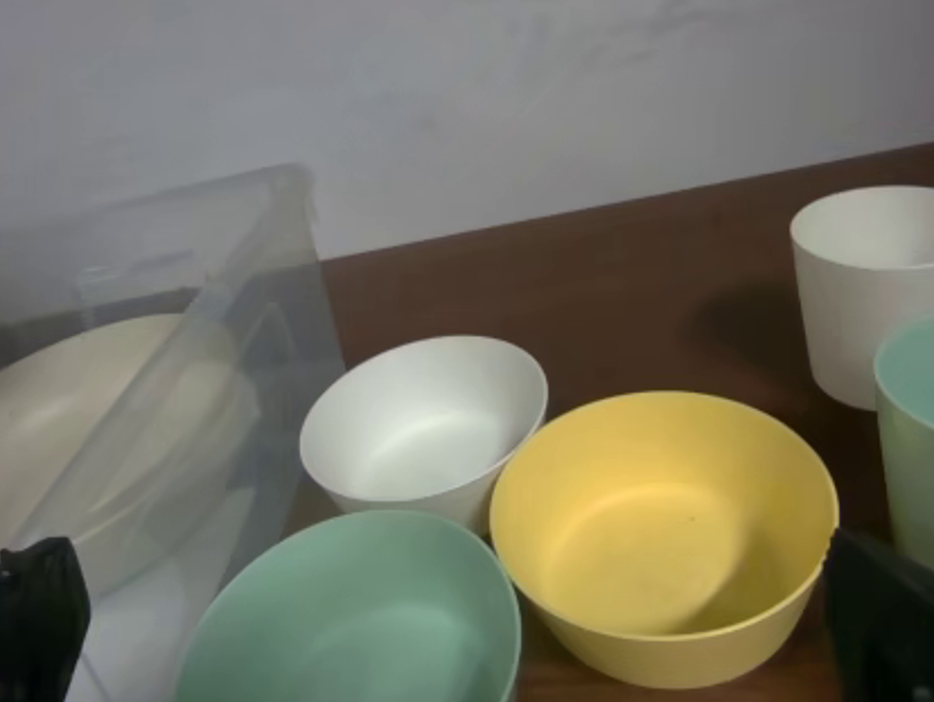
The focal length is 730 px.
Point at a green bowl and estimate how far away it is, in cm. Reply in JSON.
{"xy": [359, 628], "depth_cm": 29.6}
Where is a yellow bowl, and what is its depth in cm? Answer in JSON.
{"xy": [664, 502], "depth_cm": 31.6}
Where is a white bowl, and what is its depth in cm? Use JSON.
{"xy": [413, 427], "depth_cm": 40.1}
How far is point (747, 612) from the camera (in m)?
0.264
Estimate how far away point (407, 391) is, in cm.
39.8
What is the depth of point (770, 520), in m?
0.286
